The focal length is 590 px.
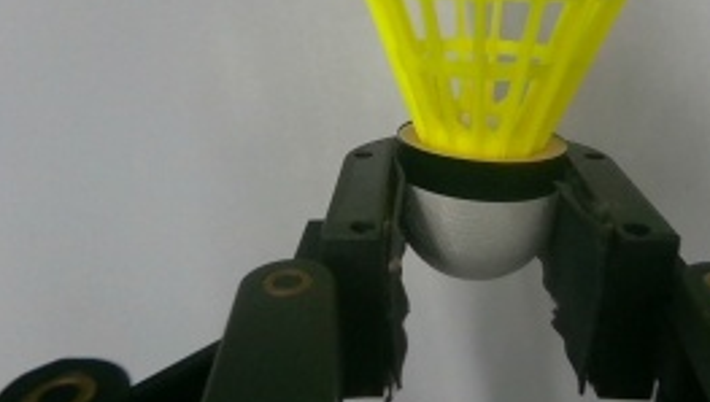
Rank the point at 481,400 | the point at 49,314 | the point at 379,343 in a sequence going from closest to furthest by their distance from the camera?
the point at 379,343 → the point at 481,400 → the point at 49,314

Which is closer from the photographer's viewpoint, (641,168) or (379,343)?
(379,343)

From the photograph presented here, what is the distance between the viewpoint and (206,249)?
0.578 feet

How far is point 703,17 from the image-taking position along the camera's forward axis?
0.537 ft

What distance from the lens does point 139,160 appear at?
0.182m

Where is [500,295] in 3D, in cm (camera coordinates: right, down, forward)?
(4.1, 2.6, 16.3)

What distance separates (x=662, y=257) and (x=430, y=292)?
101 mm

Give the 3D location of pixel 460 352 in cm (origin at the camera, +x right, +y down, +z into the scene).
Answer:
(2.9, 4.2, 16.3)

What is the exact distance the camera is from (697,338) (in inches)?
2.42

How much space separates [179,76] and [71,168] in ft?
0.138

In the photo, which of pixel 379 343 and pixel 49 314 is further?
pixel 49 314

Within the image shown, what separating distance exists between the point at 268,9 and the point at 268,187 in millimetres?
56

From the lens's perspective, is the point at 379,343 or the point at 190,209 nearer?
the point at 379,343

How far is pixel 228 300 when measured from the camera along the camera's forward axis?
174 mm

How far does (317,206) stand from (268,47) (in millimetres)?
51

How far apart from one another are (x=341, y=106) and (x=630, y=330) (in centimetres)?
11.9

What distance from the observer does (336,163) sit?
0.173 m

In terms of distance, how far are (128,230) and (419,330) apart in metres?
0.090

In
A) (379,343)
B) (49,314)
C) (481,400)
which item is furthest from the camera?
(49,314)

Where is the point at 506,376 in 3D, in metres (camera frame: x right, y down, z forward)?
(0.042, 0.048, 0.161)

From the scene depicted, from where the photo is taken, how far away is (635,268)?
6.8cm

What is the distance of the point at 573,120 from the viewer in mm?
166

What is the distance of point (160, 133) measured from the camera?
182 mm
